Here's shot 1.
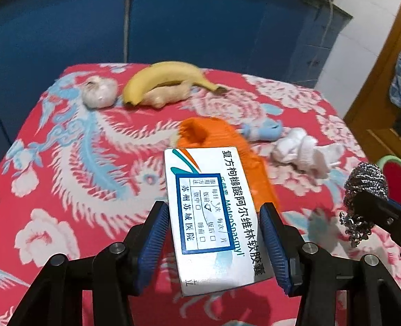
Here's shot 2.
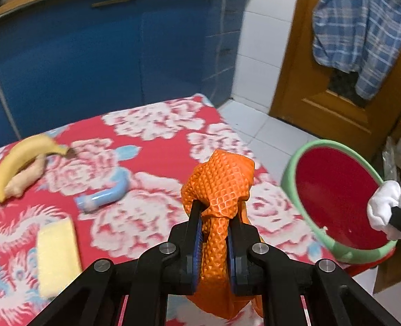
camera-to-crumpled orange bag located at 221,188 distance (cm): 11.0
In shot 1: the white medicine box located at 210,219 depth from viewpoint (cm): 11.3
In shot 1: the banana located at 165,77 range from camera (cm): 31.3
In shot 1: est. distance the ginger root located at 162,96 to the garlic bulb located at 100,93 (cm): 8.8
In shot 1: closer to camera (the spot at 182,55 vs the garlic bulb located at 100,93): garlic bulb located at 100,93
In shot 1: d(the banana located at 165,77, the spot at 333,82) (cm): 130.2
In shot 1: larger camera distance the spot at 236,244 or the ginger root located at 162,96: ginger root located at 162,96
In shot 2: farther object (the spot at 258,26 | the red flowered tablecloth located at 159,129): spot at 258,26
